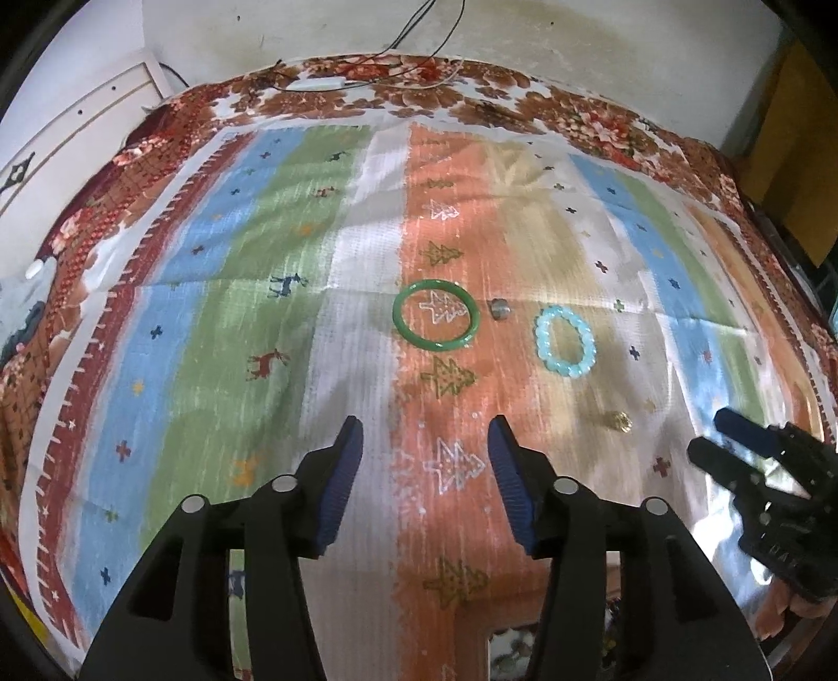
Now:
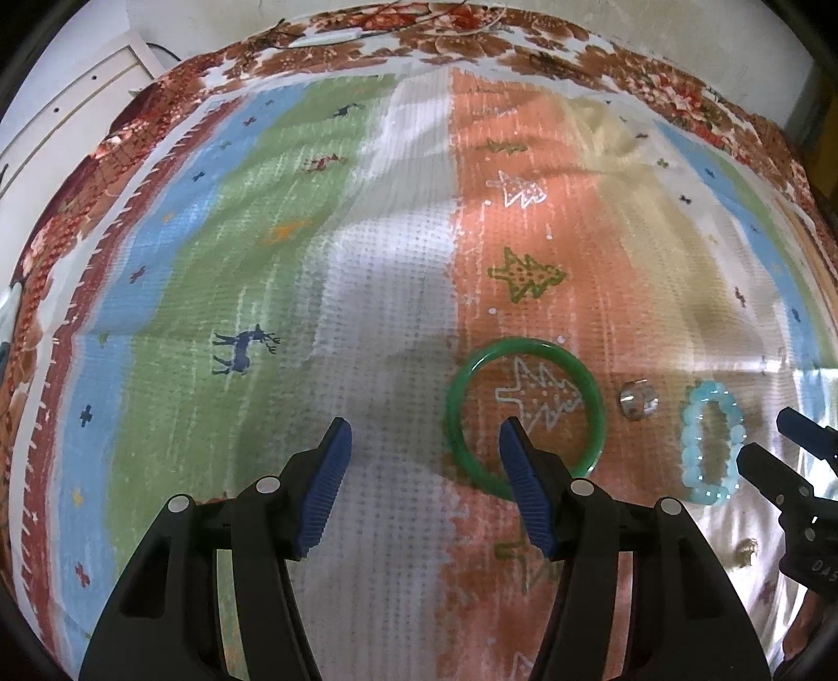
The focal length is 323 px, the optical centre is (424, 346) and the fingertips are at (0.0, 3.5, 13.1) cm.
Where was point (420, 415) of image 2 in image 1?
[381, 312]
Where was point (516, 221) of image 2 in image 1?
[438, 227]
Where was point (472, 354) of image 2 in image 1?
[407, 288]
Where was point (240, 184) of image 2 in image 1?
[271, 200]
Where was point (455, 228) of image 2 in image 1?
[402, 230]
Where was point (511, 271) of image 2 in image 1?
[432, 252]
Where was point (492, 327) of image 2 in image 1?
[419, 276]
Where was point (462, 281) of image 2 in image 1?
[404, 256]
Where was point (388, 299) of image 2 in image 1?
[365, 263]
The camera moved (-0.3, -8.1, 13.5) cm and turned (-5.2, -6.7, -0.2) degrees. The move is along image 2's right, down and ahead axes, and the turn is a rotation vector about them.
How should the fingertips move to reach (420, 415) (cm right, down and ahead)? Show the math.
Same point in image 1: (381, 312)
Lens distortion: small
Without the rotation = (381, 312) rotated by (5.2, 6.7, 0.2) degrees = (419, 282)
Shift in y = 282 - 415 = -133 px
Pixels from centre = 282 - 346 = -64 px
Depth = (focal length · move down - pixels from centre · move ahead) / shift = (323 · (-8.1) - (-64) · 13.5) / (-133) = (-2616.3 - (-864)) / (-133) = -1752.3 / (-133) = 13.2 cm
Right of the camera = (x - centre x) · depth / focal length = (420 - 424) · 13.2 / 323 = -0.2 cm
Down from the camera = (y - centre y) · depth / focal length = (415 - 346) · 13.2 / 323 = 2.8 cm
From the fingertips = (right, down, depth) - fingertips = (-0.2, 2.8, 13.2) - (0.0, 3.5, 13.1) = (-0.2, -0.7, 0.1) cm
If I closed now, would that point be between the fingertips? yes
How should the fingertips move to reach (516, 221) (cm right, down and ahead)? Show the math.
Same point in image 1: (438, 227)
Lens distortion: too large to triangulate
Depth ≈ 18.0 cm
Right of the camera ≈ 5.6 cm
Down from the camera ≈ -7.6 cm
From the fingertips = (right, down, depth) - fingertips = (5.6, -7.6, 18.0) - (0.0, 3.5, 13.1) = (5.6, -11.1, 4.9) cm
If I closed now, would that point be between the fingertips? no
